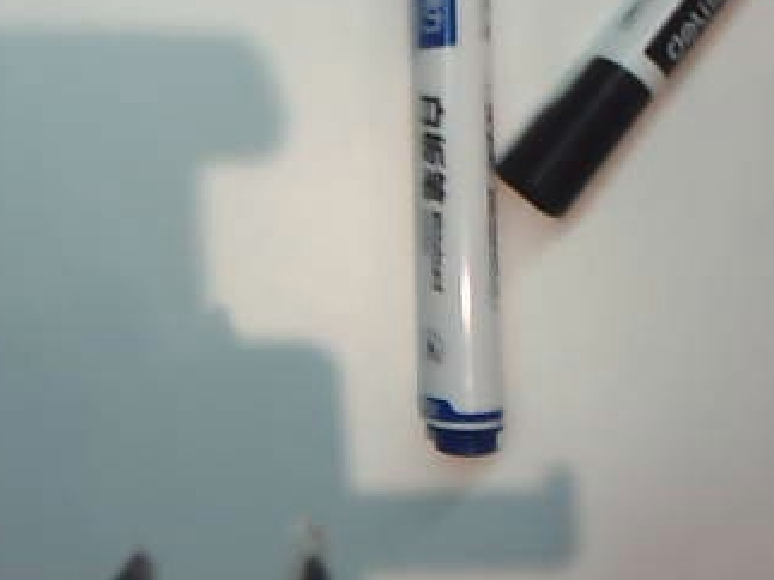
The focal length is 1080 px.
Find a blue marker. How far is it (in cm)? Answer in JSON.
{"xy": [451, 87], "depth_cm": 21.5}
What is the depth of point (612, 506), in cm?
22.5
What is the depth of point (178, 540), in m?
0.221
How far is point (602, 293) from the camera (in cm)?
22.7
